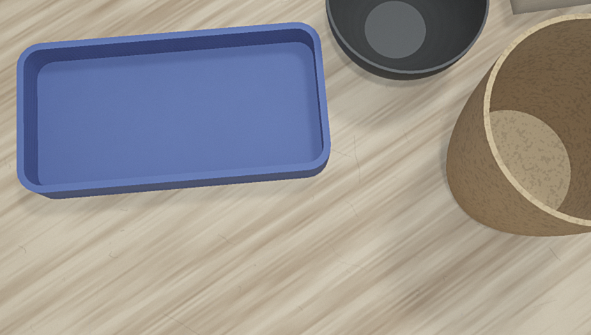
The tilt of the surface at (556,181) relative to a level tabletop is 0 degrees.
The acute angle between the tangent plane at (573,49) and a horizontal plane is 88 degrees.
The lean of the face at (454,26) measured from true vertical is 38 degrees.
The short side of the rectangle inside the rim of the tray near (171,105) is 7 cm.
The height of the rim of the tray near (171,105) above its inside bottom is 2 cm.
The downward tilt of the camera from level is 79 degrees.
